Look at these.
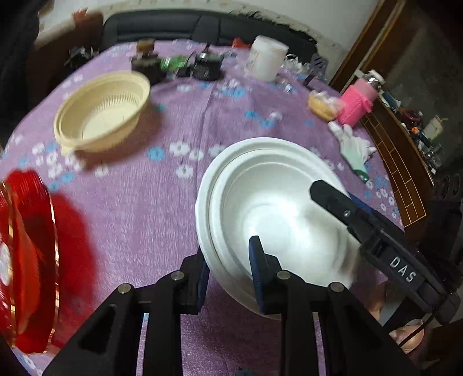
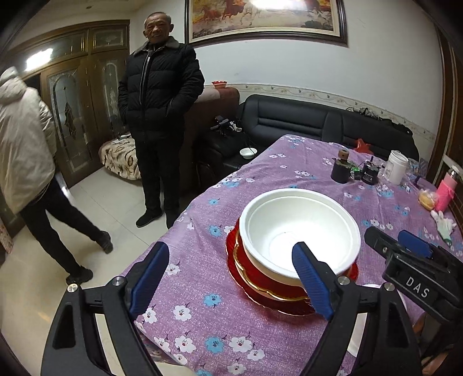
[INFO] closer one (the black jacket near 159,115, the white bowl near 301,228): the white bowl
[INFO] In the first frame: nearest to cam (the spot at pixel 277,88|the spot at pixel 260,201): the spot at pixel 260,201
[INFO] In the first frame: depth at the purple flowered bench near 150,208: 0.168 m
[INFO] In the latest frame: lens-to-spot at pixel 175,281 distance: 0.228 m
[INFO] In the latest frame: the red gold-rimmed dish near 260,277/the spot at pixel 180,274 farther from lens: the spot at pixel 180,274
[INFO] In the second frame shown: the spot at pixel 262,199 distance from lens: 0.240 m
